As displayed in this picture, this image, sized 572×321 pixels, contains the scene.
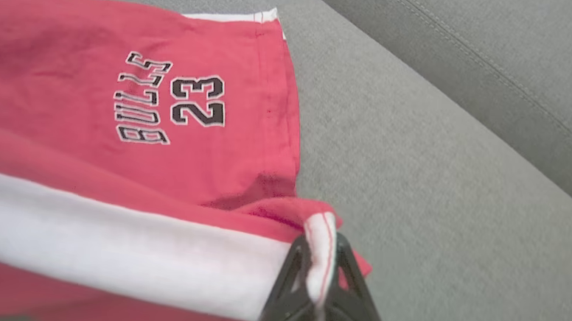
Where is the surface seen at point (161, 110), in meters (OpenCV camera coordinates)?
(-0.072, -0.029, 0.225)

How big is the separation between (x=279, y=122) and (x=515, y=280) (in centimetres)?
18.9

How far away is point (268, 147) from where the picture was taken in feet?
0.723

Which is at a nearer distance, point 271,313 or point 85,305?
point 271,313

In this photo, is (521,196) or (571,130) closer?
(521,196)

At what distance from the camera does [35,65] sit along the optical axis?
0.729 ft

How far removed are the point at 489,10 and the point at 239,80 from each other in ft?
0.986

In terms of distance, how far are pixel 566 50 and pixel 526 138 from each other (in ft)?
0.326

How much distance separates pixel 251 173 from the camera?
20.9 cm

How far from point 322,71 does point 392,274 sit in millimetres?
155

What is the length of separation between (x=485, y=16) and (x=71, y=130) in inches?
15.40

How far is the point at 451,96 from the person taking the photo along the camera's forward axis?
401 millimetres

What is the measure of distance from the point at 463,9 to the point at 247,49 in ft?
0.857

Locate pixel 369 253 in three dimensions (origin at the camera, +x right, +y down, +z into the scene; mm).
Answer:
(51, 56, 212)

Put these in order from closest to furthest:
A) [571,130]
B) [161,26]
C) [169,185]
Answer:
1. [169,185]
2. [161,26]
3. [571,130]

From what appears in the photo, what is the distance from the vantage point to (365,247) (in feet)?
0.698

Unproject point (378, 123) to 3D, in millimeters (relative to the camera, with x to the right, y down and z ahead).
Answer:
(67, -27, 265)

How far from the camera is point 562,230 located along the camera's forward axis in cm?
25.7

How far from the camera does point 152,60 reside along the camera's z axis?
0.241 m

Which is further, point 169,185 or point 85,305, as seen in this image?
point 169,185

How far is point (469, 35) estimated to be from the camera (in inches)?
15.09

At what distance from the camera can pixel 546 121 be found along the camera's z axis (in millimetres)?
364

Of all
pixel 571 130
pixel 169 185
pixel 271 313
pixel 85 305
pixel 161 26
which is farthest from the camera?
pixel 571 130
